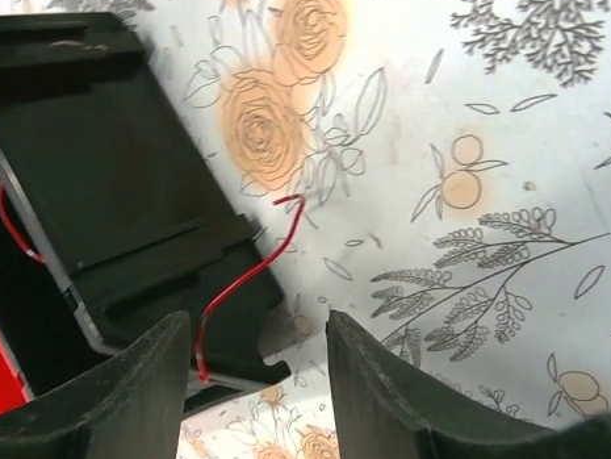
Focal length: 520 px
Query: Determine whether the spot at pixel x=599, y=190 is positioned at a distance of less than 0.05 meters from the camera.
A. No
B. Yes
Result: A
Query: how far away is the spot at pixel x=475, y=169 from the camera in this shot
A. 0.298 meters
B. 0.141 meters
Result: B
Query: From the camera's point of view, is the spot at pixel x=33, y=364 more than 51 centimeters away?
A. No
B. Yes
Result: A
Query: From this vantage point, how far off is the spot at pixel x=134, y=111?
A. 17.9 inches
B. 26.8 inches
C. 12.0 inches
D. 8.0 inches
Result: D
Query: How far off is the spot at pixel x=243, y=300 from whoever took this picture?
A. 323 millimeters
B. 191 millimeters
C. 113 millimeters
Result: B
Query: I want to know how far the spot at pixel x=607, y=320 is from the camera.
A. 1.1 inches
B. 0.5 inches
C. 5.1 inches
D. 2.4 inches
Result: C
